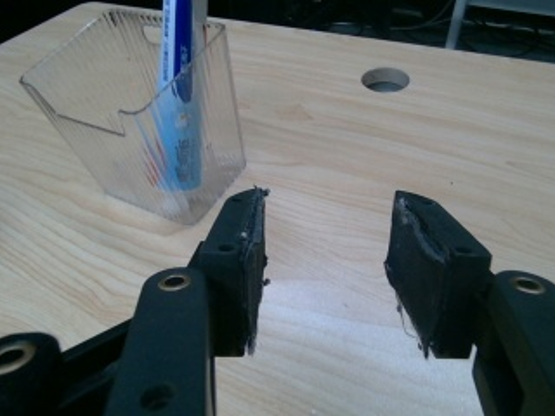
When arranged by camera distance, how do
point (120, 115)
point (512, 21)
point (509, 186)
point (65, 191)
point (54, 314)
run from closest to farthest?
point (120, 115)
point (54, 314)
point (509, 186)
point (65, 191)
point (512, 21)

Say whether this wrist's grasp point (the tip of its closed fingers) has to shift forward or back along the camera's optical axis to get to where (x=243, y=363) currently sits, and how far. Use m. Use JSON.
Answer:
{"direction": "forward", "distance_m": 0.103}

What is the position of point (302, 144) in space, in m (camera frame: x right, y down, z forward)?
(0.023, -0.056, 0.335)

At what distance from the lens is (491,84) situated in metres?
0.365

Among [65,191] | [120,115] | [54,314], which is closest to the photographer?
[120,115]

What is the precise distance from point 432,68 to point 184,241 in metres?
0.314

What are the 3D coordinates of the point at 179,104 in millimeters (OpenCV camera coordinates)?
(-58, -62, 229)

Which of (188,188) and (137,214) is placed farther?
(137,214)

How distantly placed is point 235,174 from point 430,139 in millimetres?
171

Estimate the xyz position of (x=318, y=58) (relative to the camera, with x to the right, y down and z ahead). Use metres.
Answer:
(0.048, -0.174, 0.436)

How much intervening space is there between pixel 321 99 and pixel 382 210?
0.510ft

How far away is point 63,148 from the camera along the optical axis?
14.76 inches

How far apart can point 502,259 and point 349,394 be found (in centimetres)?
13.2

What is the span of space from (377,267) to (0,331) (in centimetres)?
24.5

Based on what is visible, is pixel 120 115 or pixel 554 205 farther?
pixel 554 205

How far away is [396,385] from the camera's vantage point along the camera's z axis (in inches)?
7.73

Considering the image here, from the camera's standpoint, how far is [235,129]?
28.9 centimetres

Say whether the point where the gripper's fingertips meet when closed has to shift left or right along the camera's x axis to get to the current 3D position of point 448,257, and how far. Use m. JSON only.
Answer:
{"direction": "right", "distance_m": 0.019}

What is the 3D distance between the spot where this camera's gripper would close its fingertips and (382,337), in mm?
131

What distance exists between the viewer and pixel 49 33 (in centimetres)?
57.2

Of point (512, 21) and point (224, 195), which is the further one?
point (512, 21)

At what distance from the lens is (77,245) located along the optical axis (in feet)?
0.952

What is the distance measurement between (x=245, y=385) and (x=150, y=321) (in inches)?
6.53

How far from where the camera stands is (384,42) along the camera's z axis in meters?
0.444

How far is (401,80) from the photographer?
0.399 meters

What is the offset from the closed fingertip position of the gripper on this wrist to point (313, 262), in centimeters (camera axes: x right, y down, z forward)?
(0.9, 3.0, 14.1)

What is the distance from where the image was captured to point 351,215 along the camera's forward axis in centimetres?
27.5
